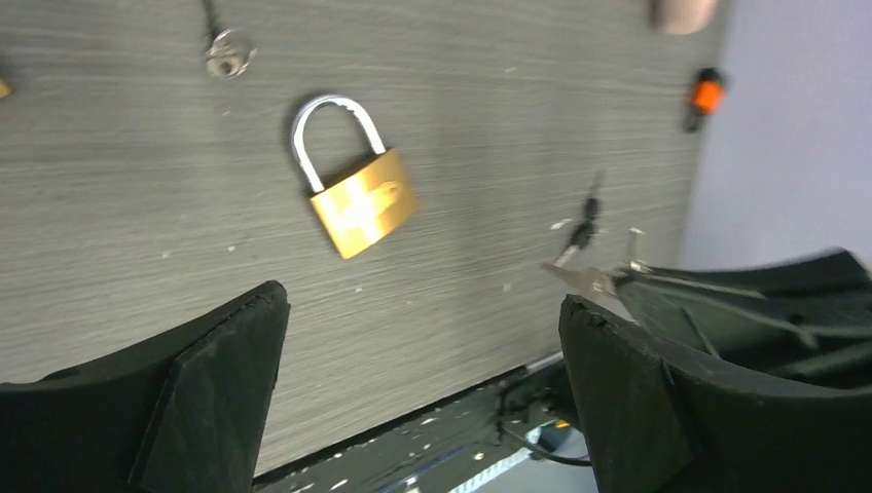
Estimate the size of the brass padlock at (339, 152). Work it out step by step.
Physical span ≈ 9.8 cm
Opposite edges: (310, 102), (386, 234)
Span in the image = √((386 − 310)² + (234 − 102)²) = 152 px
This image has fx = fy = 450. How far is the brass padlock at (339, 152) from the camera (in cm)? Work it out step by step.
Distance = focal length × physical span ÷ span in the image = 450 × 9.8 ÷ 152 = 29.0 cm
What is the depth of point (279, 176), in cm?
27.3
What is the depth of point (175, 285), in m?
0.254
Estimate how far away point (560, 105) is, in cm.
40.7
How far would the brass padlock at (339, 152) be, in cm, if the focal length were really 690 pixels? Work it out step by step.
Distance = focal length × physical span ÷ span in the image = 690 × 9.8 ÷ 152 = 44.5 cm
